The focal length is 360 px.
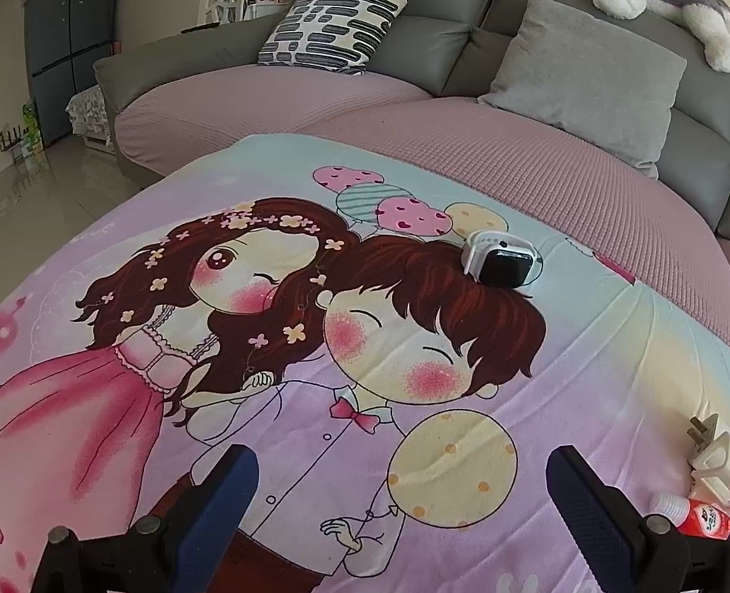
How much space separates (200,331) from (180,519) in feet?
0.485

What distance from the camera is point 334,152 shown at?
1.256 ft

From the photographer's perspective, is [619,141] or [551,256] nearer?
[551,256]

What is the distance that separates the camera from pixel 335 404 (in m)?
0.177

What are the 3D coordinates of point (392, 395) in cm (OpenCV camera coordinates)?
(1.4, 5.1, 18.1)

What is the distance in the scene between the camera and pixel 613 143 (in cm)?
54.3

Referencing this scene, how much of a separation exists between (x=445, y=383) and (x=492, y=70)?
88.8cm

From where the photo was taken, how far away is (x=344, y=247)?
9.90 inches

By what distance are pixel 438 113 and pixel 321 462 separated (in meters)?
0.579

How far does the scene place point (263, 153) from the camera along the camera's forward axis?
374 millimetres

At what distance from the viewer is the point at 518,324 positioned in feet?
0.714

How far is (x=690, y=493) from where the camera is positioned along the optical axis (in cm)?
12.9

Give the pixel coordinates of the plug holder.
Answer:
(725, 463)

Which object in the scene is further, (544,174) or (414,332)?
(544,174)

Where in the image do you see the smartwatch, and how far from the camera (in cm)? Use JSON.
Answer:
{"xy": [501, 259], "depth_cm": 23.1}

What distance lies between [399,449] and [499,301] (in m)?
0.125

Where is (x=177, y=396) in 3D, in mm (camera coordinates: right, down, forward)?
(-102, 49, 170)

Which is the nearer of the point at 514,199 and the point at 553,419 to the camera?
the point at 553,419

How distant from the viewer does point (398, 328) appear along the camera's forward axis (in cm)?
20.6
